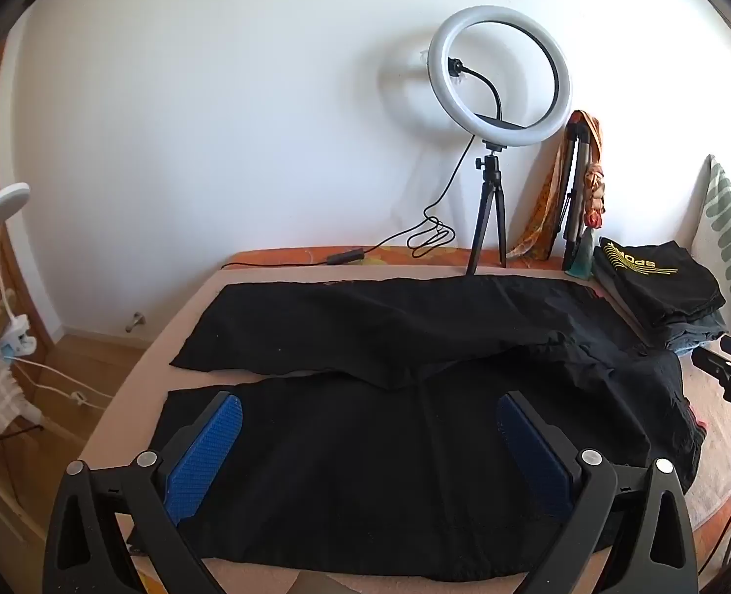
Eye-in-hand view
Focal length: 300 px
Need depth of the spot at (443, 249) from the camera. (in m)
0.591 meters.
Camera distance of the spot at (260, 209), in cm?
58.7 centimeters.
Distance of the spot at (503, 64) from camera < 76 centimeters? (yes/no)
Yes.
